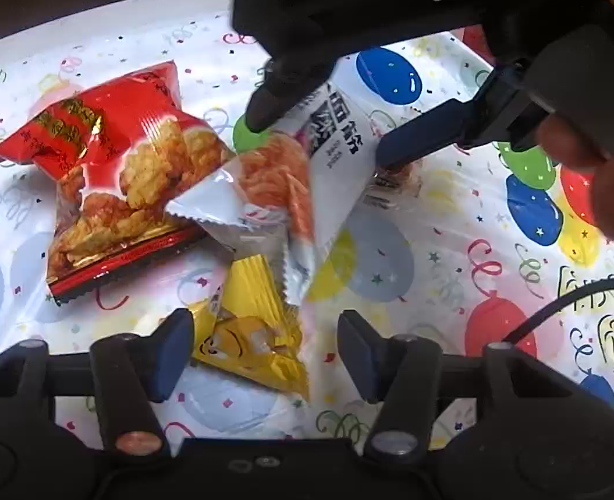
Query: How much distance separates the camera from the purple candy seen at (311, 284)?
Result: I don't see a purple candy.
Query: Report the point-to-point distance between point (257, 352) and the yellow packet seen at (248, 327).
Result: 10 millimeters
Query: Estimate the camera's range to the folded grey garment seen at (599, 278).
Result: No folded grey garment in view, so I can't say.
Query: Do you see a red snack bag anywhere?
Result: Yes.
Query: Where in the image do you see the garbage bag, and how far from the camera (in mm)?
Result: I can't spot any garbage bag.
